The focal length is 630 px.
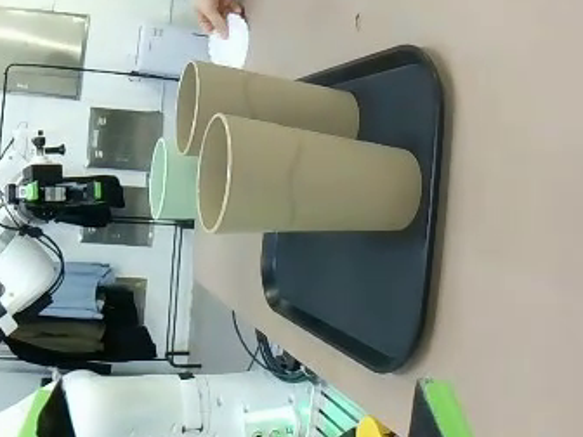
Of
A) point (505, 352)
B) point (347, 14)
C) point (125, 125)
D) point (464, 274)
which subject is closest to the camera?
point (505, 352)

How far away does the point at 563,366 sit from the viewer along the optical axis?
333 mm

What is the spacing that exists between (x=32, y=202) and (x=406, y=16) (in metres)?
0.66

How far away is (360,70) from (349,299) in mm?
209

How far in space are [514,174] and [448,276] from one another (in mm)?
96

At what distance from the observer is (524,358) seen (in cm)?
36.3

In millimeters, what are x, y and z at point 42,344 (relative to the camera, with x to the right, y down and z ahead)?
(-1468, 751, 3483)

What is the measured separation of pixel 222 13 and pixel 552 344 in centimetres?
78.0

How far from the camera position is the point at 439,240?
0.46 metres

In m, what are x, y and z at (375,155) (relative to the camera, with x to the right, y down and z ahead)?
(0.064, -0.048, 0.471)

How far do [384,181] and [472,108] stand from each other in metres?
0.09

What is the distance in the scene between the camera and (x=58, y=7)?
153.90 inches

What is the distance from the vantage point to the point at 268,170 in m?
0.42

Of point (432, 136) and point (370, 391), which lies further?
point (370, 391)

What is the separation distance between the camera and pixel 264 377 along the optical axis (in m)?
1.01

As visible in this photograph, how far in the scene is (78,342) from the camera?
3570mm

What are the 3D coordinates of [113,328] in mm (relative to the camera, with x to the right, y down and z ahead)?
(-1159, 726, 3971)

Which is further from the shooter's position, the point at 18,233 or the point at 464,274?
the point at 18,233

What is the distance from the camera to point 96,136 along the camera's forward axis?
4.02 m

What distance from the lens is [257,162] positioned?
417 millimetres

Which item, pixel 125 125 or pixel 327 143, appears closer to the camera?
pixel 327 143

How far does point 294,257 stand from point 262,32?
1.141 feet

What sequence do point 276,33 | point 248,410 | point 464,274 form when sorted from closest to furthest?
point 464,274 → point 276,33 → point 248,410
